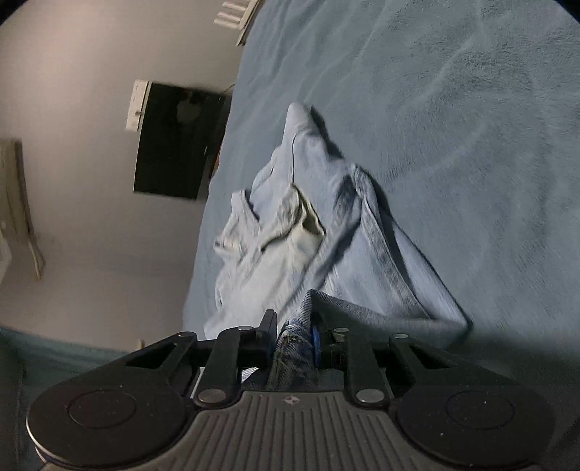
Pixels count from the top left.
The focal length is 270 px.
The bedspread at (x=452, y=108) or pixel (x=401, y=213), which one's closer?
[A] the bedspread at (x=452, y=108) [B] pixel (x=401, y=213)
A
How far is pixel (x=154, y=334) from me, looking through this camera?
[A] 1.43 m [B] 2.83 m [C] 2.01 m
C
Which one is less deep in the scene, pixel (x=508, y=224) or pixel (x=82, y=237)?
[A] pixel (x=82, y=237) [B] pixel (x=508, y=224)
B
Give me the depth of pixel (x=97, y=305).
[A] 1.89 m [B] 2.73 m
A
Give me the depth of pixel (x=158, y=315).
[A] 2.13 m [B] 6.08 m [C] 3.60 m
A
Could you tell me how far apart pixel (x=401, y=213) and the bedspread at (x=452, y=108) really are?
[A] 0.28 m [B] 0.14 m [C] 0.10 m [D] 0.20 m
C
